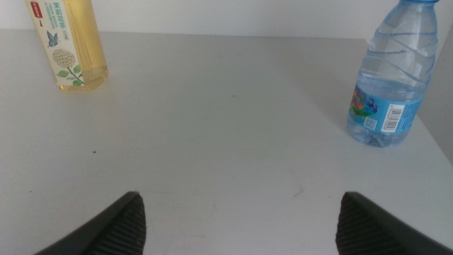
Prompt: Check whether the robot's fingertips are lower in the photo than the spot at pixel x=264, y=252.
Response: No

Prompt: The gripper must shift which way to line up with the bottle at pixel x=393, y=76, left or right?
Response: Right

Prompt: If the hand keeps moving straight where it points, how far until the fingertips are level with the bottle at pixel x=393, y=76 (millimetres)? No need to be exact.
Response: Approximately 195mm

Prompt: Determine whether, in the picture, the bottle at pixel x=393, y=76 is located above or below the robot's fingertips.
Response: Above

